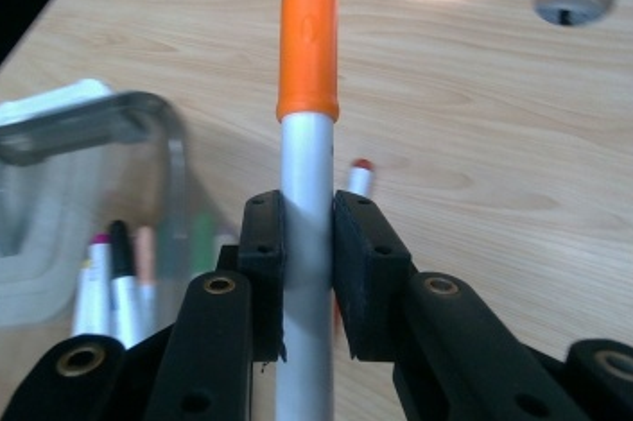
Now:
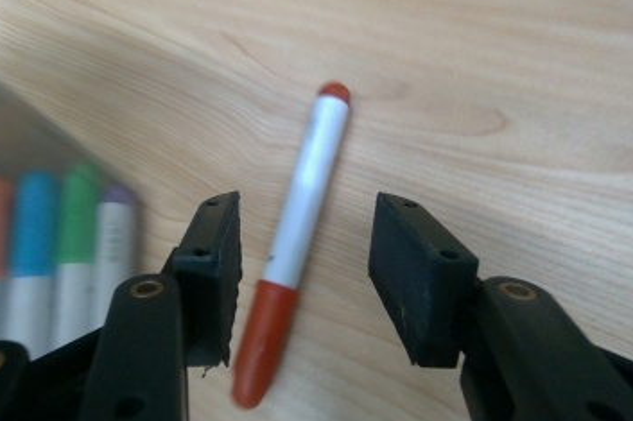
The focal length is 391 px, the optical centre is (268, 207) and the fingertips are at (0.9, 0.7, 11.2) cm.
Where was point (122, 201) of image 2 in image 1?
[229, 234]
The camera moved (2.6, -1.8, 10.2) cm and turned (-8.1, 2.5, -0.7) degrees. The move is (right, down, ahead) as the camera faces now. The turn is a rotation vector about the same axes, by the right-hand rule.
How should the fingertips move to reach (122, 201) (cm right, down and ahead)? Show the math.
Match in image 1: (229, 234)
Lens distortion: small
Without the rotation = (229, 234) rotated by (8.1, -2.5, 0.7) degrees = (212, 178)
Shift in x = 212 - 122 = 90 px
Pixels from centre = 212 - 268 = -56 px
Depth = (focal length * move right - pixels from centre * move ahead) / shift = (391 * 2.6 - (-56) * 10.2) / 90 = (1016.6 - (-571.2)) / 90 = 1587.8 / 90 = 17.6 cm
Right of the camera = (x - centre x) * depth / focal length = (122 - 268) * 17.6 / 391 = -6.6 cm
Down from the camera = (y - centre y) * depth / focal length = (201 - 207) * 17.6 / 391 = -0.3 cm
Offset = (right, down, depth) - fingertips = (-6.6, -0.3, 17.6) - (0.9, 0.7, 11.2) = (-7.5, -1.0, 6.4) cm
Between the fingers? no
